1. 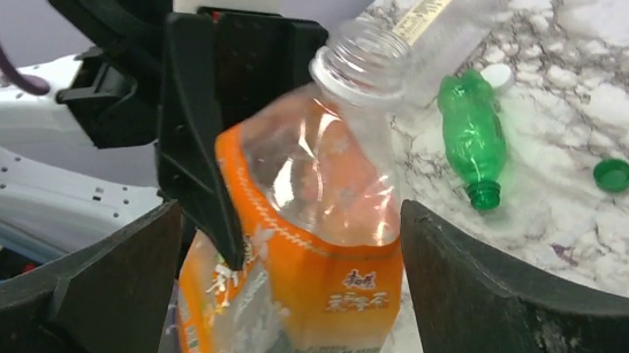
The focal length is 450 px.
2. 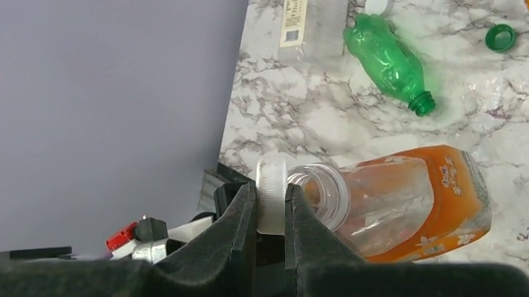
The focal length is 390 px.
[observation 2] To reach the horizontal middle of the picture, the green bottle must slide left.
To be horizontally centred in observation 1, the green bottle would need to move left.
